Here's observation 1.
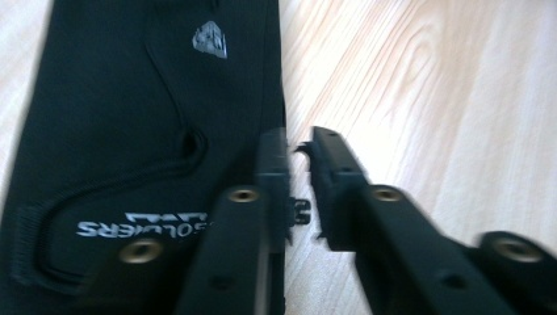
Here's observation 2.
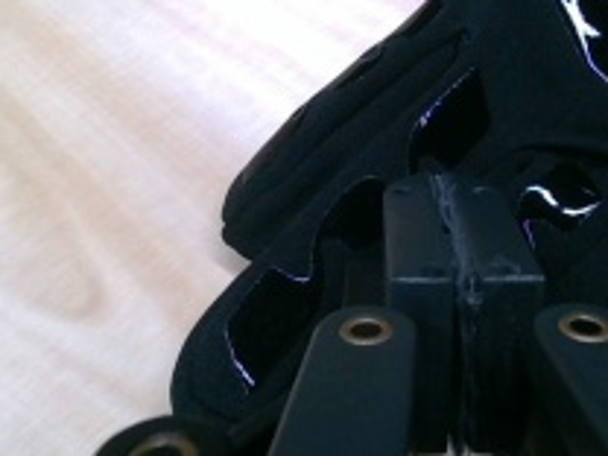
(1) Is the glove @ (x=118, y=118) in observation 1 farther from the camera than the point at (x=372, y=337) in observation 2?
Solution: yes
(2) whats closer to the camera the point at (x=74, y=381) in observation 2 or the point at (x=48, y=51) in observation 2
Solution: point at (x=74, y=381) in observation 2
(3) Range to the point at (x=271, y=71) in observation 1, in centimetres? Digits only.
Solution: 13.8
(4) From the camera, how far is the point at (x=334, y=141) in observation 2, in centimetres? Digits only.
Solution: 11.2
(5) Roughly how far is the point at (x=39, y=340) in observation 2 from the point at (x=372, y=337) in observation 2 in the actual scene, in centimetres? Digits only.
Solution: 7.7
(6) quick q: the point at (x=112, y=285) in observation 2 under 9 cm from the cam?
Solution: no
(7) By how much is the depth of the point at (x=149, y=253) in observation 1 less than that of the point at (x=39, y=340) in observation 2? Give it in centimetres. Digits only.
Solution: 6.4
